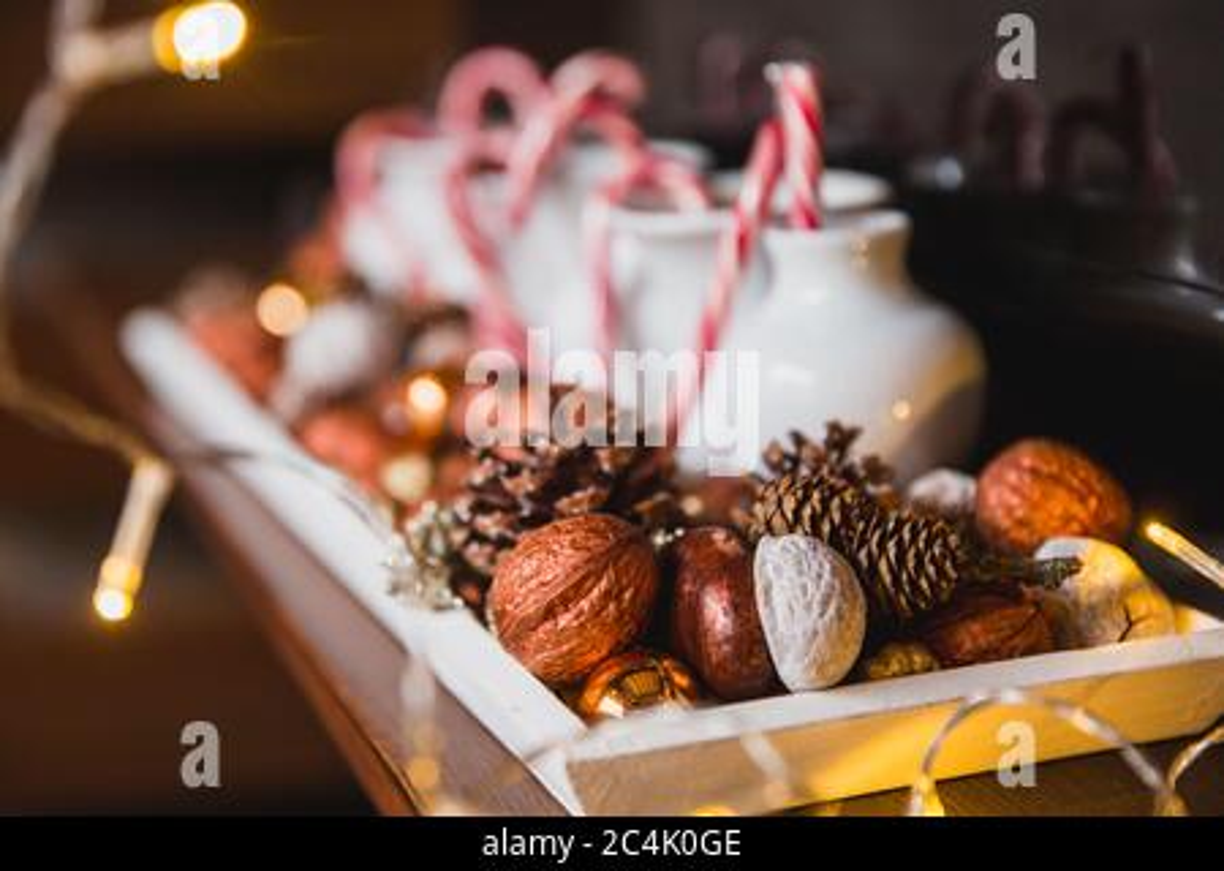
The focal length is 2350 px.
Whats the length of the shiny gold ornament at (635, 684)
A) 8 cm
B) 2 cm
C) 4 cm
B

Need the closer of the candy cane at (733, 259) and the nut shell at (719, 613) to the camera.
A) the nut shell
B) the candy cane
A

How far does the nut shell at (719, 613) extend at its longest? No need to be exact.
3 cm

Determine the length of the pine cone at (888, 545).
A) 6 cm
B) 10 cm
A

